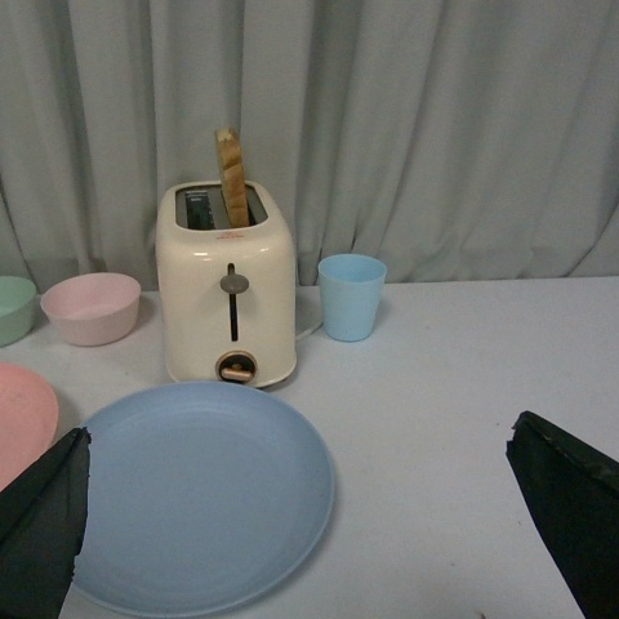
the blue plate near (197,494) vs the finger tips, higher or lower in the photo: Lower.
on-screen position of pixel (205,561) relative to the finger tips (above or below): Below.
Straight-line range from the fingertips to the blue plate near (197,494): 33.0 centimeters.
